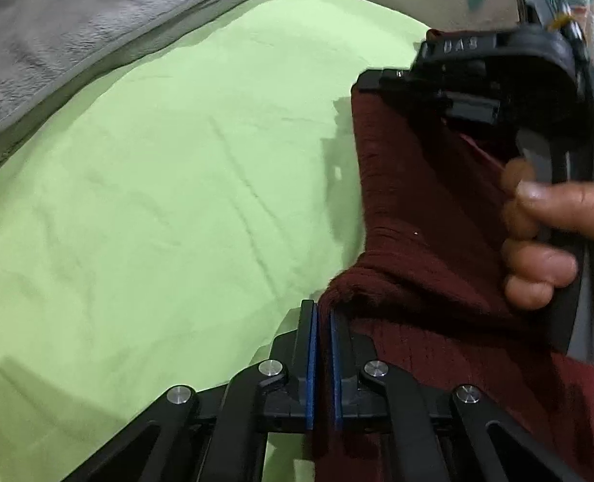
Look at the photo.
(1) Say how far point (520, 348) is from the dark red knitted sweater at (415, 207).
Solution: 9.9 cm
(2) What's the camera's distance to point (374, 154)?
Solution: 15.9 cm
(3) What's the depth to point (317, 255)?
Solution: 14.0 cm
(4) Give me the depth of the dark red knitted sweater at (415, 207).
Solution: 14.5 cm
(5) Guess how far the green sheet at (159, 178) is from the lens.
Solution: 13.9 cm
